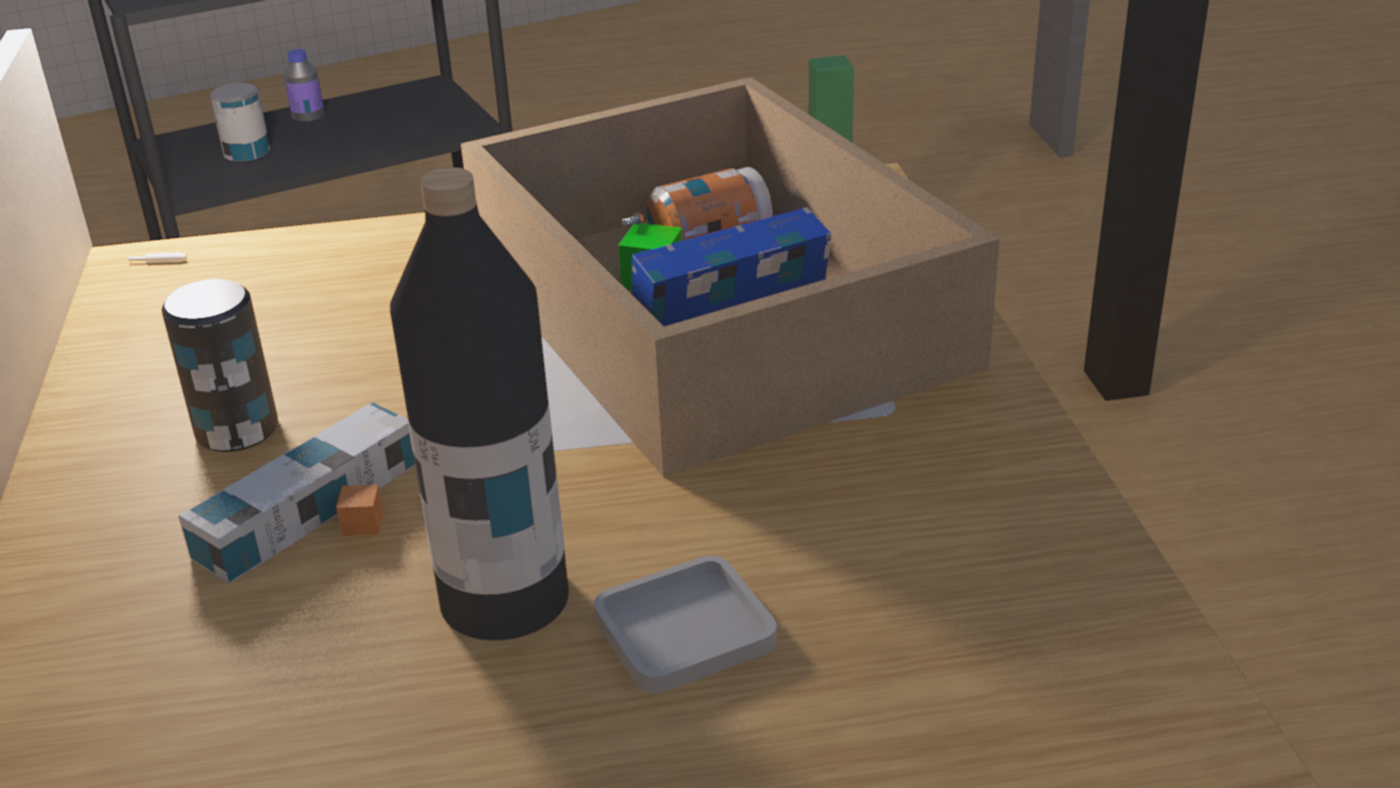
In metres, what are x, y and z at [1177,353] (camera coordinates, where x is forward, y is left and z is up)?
(3.031, -0.951, 0.081)

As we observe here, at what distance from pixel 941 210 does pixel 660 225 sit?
0.960 ft

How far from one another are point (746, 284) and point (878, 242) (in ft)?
0.485

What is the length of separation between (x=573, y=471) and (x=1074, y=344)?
82.91 inches

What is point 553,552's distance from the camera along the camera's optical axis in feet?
3.246

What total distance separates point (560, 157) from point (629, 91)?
115.62 inches

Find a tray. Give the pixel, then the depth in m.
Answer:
(684, 623), 1.001 m

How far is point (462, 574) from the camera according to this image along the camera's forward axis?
97.2 centimetres

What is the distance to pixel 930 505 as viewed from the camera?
110.3cm

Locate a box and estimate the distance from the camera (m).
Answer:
[731,266], 1.230 m

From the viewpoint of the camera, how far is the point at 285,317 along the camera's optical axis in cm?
136.6

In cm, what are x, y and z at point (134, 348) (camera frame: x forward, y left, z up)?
(133.0, 49.4, 4.0)

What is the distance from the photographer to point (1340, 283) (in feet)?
10.635

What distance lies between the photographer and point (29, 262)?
1.297 m

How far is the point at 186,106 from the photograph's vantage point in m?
4.305

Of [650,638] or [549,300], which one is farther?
[549,300]

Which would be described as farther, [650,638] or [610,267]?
[610,267]

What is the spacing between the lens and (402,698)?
0.957 meters

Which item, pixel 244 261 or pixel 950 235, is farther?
pixel 244 261
